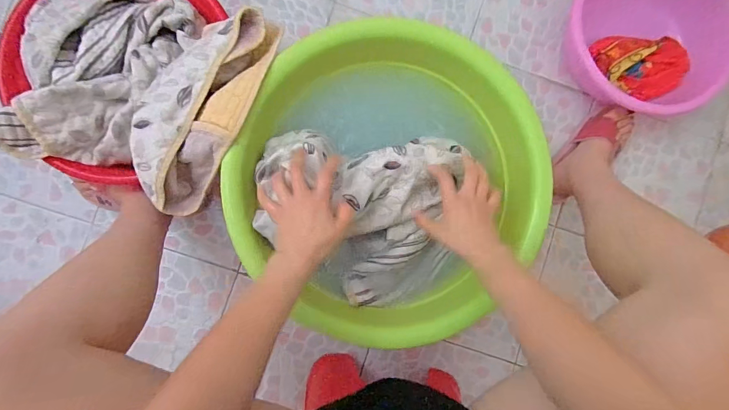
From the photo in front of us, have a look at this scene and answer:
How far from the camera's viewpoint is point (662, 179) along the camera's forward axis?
0.745 metres

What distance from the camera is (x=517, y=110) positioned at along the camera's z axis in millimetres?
543

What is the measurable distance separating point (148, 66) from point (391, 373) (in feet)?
2.313

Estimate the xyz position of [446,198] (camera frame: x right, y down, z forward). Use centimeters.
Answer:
(11.6, -1.0, 49.3)

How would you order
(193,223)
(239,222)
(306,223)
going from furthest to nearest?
(193,223) > (239,222) > (306,223)

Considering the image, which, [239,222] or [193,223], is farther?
[193,223]

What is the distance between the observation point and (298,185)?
0.465 meters

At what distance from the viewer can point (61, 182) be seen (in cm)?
65.3

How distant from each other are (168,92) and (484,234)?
492 mm

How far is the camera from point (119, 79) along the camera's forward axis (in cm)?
56.4

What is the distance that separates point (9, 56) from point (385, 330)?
0.744 meters

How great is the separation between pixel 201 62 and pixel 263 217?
0.794 feet

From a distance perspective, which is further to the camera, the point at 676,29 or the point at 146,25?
the point at 676,29

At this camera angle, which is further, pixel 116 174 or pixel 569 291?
pixel 569 291

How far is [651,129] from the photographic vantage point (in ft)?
2.312

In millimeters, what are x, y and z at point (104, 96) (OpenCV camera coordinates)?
(-405, -169, 545)

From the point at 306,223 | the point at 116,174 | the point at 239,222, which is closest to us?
the point at 306,223

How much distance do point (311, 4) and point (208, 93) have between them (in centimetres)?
35.1

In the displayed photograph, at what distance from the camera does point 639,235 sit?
428 mm

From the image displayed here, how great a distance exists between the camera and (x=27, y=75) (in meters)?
0.556

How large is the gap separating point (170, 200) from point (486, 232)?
1.538 feet

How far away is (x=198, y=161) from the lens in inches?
21.23

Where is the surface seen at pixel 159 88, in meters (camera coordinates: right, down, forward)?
(-0.300, -0.170, 0.512)
